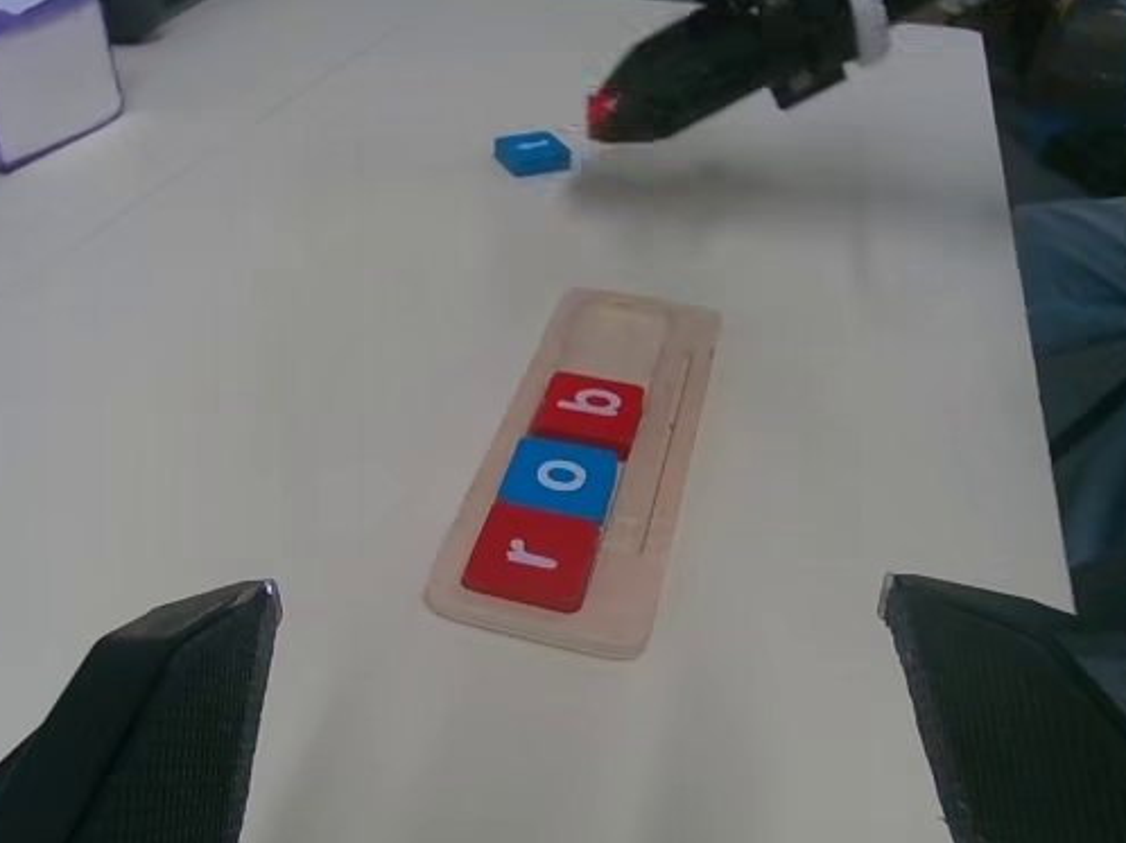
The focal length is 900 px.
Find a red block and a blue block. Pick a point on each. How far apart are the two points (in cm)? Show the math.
Red block: pixel (532, 557), depth ≈ 21.2 cm
Blue block: pixel (566, 478), depth ≈ 23.2 cm
Offset across the image ≈ 2.2 cm
Depth offset = 23.2 - 21.2 = 2.0 cm
Straight-line distance = √(offset across the image² + depth offset²) = √(2.2² + 2.0²) = 3.0 cm
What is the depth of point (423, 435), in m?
0.257
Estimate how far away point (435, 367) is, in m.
0.281
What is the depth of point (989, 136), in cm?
42.9
